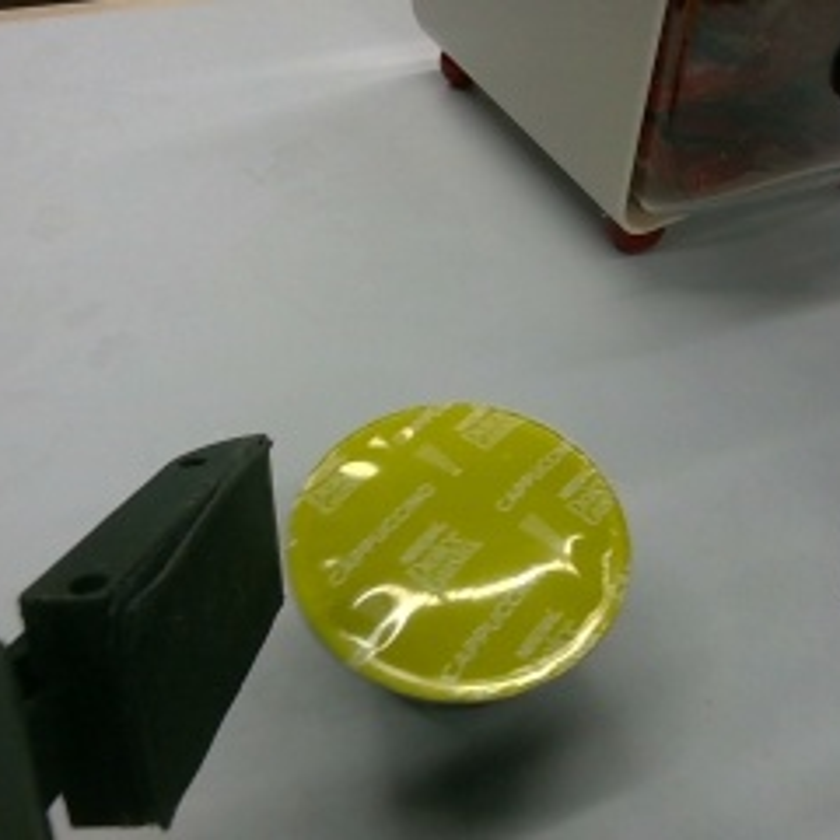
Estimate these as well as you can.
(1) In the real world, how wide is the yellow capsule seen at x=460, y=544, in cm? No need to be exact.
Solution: 5 centimeters
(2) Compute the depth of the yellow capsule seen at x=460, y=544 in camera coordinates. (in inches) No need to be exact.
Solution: 4 inches
